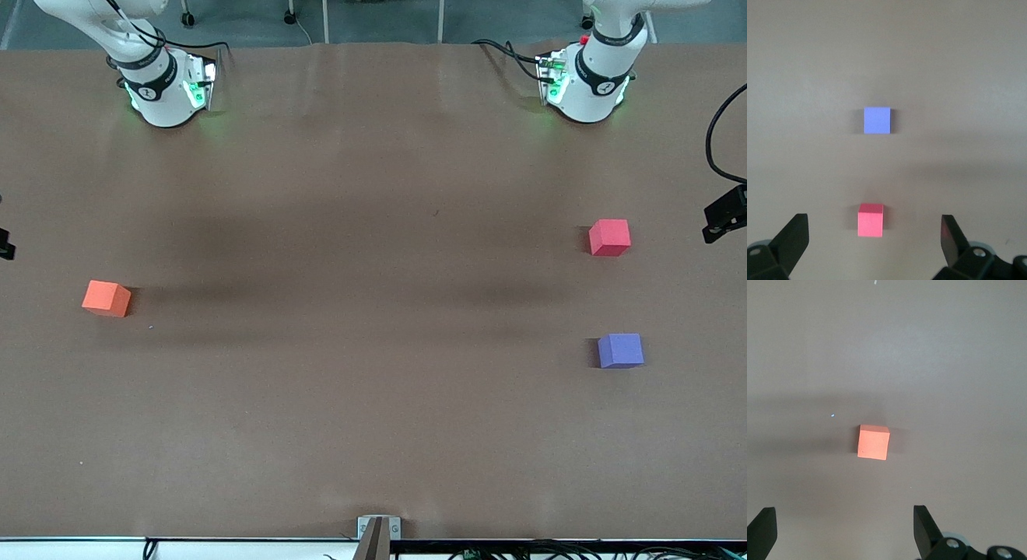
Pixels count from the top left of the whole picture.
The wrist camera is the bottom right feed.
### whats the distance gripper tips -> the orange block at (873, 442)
33.5 cm

